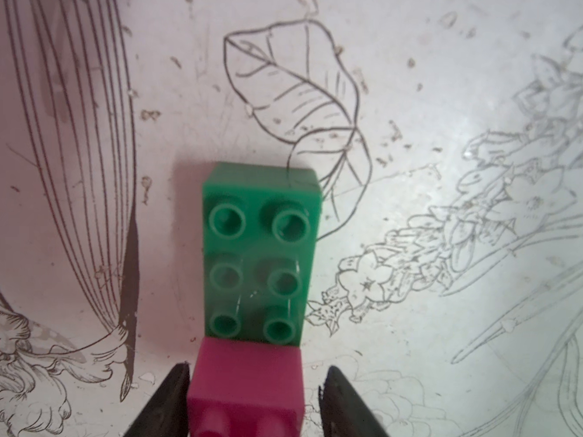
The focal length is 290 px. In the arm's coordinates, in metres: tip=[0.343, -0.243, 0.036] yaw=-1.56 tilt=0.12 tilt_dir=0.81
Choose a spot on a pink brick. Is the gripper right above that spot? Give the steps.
Pink brick: pixel (244, 396)
Going straight down, the gripper lands at: (258, 383)
Error right in the picture ≈ -0.003 m
Error up in the picture ≈ 0.013 m, ignoring height (the point only appears below the landing spot because of the viewpoint)
Picture right, in the arm's axes = (cos(yaw), sin(yaw)) = (cos(-1.56), sin(-1.56)) = (0.011, -1.000)
Picture up, in the arm's axes = (-sin(yaw), cos(yaw)) = (1.000, 0.011)
Move = error right × picture right + error up × picture up = -0.003 × (0.011, -1.000) + 0.013 × (1.000, 0.011) = (0.013, 0.003) m
New position = tip + move = (0.343, -0.243) + (0.013, 0.003) = (0.356, -0.240) m
Length of the move = √(0.013² + 0.003²) = 0.013 m
Lined up (within 0.02 m)? 0.013 < 0.02, so yes
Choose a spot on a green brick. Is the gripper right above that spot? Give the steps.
Green brick: pixel (261, 251)
Going straight down, the gripper lands at: (258, 383)
Error right in the picture ≈ 0.000 m
Error up in the picture ≈ 0.043 m
Picture right, in the arm's axes = (cos(yaw), sin(yaw)) = (cos(-1.56), sin(-1.56)) = (0.011, -1.000)
Picture up, in the arm's axes = (-sin(yaw), cos(yaw)) = (1.000, 0.011)
Move = error right × picture right + error up × picture up = 0.000 × (0.011, -1.000) + 0.043 × (1.000, 0.011) = (0.043, 0.000) m
New position = tip + move = (0.343, -0.243) + (0.043, 0.000) = (0.386, -0.243) m
Length of the move = √(0.043² + 0.000²) = 0.043 m
Lined up (within 0.02 m)? 0.043 ≥ 0.02, so no
